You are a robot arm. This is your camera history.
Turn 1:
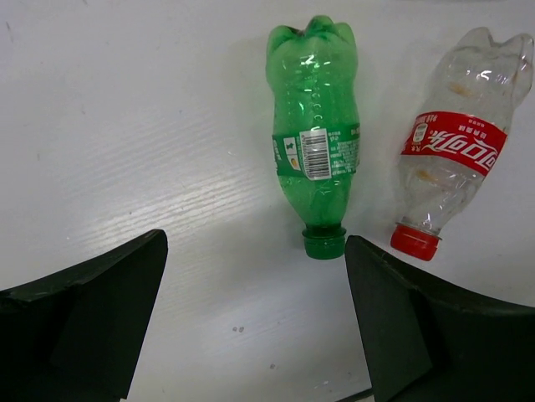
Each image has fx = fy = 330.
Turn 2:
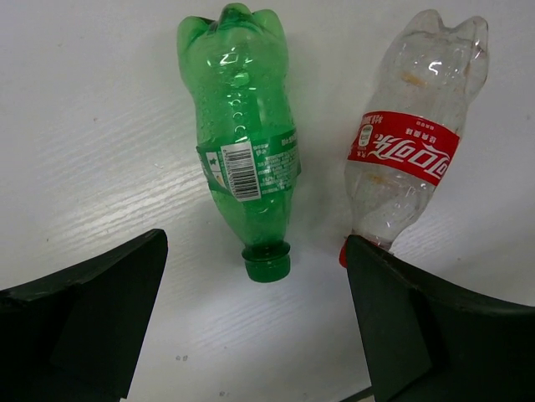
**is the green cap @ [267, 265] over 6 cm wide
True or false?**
False.

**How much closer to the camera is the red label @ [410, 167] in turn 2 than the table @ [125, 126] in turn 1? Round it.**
8 cm.

